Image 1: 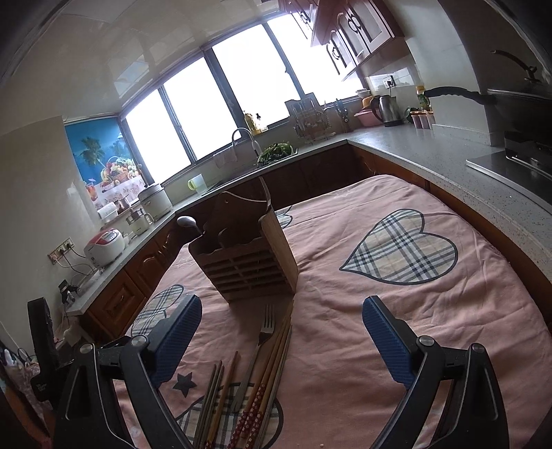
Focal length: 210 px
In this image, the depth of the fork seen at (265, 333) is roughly 29.2 centimeters.
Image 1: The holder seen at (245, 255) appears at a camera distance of 32.8 centimeters.
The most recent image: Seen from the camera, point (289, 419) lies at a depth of 16.5 centimeters.
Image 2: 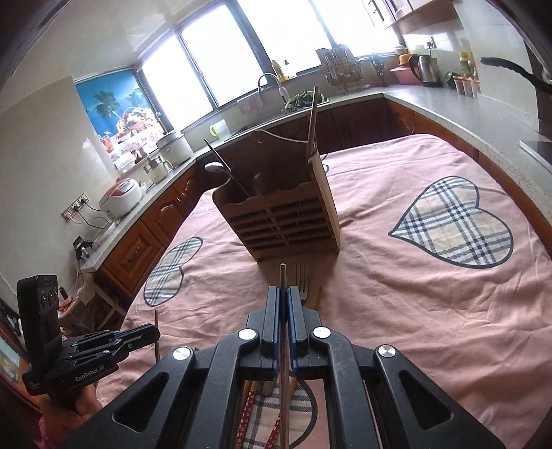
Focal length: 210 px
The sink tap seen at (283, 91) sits 141.5 centimeters from the camera.
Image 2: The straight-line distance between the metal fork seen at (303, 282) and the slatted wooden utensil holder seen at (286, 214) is 9.3 centimeters.
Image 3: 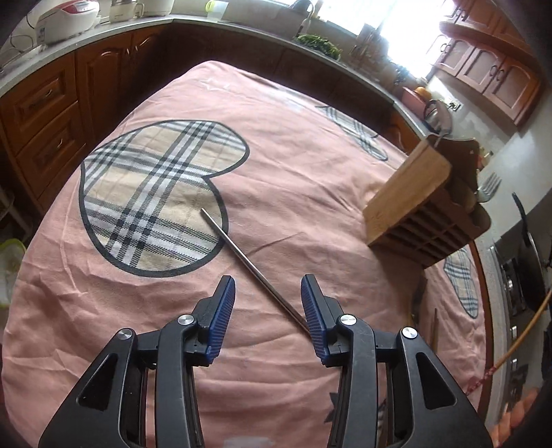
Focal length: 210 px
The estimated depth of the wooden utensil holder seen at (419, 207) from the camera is 17.3 centimeters.
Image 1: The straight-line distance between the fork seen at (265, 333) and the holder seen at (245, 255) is 12.3 centimeters.
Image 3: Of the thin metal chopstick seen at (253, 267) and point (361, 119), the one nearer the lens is the thin metal chopstick seen at (253, 267).
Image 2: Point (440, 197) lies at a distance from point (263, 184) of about 28.6 centimeters.
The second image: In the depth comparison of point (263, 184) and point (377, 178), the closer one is point (263, 184).
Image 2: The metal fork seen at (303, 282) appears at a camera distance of 28.2 centimeters.
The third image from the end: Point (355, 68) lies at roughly 103.8 centimeters from the camera.
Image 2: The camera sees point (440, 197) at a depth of 27.4 centimeters.
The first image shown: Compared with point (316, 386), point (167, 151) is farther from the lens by 188.3 centimeters.
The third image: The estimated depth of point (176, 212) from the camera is 16.7 centimeters.
